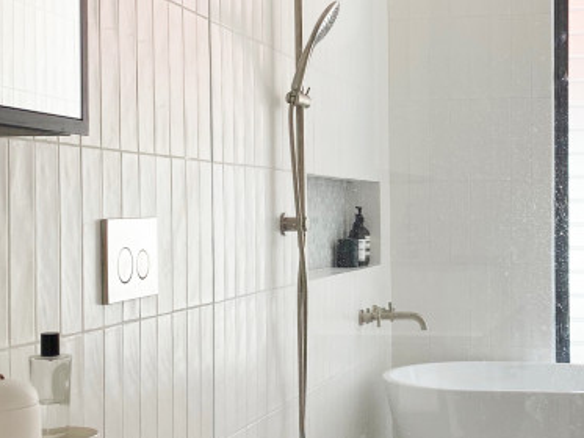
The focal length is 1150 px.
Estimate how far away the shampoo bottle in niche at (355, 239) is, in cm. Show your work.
Edges: (357, 206), (356, 268)
Real span: about 13.6 cm
Apparent span = sqrt((357 - 356)^2 + (268 - 206)^2) = 62 px
Distance = focal length * real span / apparent span = 1150 * 13.6 / 62 = 252.3 cm
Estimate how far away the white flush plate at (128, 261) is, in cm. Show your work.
Edges: (128, 218), (128, 302)
Real span: about 14.2 cm
Apparent span = 302 - 218 = 84 px
Distance = focal length * real span / apparent span = 1150 * 14.2 / 84 = 194.4 cm
